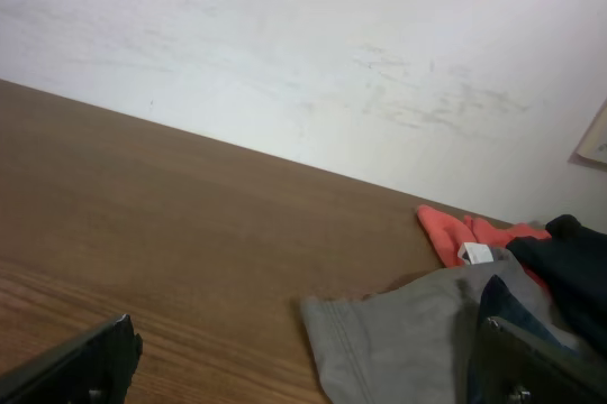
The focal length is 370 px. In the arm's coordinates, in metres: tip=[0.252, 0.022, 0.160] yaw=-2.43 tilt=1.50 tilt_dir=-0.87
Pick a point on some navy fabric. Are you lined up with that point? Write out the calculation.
Navy fabric: at (605, 275)
Going straight down, the gripper lands: below the picture
Gap right in the picture: about 0.330 m
Gap up in the picture: about 0.221 m
Picture right, in the arm's axes = (cos(yaw), sin(yaw)) = (cos(-2.43), sin(-2.43)) = (-0.757, -0.653)
Picture up, in the arm's axes = (-sin(yaw), cos(yaw)) = (0.653, -0.757)
Move = gap right * picture right + gap up * picture up = 0.330 * (-0.757, -0.653) + 0.221 * (0.653, -0.757) = (-0.105, -0.383) m
Target = tip + move = (0.252, 0.022) + (-0.105, -0.383) = (0.147, -0.361) m
Distance to move = sqrt((-0.105)^2 + (-0.383)^2) = 0.397 m
Lined up (within 0.02 m)? 0.397 >= 0.02, so no
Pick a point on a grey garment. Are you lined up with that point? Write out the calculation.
Grey garment: at (390, 340)
Going straight down, the gripper lands: below the picture
Gap right in the picture: about 0.114 m
Gap up in the picture: about 0.159 m
Picture right, in the arm's axes = (cos(yaw), sin(yaw)) = (cos(-2.43), sin(-2.43)) = (-0.757, -0.653)
Picture up, in the arm's axes = (-sin(yaw), cos(yaw)) = (0.653, -0.757)
Move = gap right * picture right + gap up * picture up = 0.114 * (-0.757, -0.653) + 0.159 * (0.653, -0.757) = (0.018, -0.195) m
Target = tip + move = (0.252, 0.022) + (0.018, -0.195) = (0.270, -0.173) m
Distance to move = sqrt(0.018^2 + (-0.195)^2) = 0.196 m
Lined up (within 0.02 m)? 0.196 >= 0.02, so no
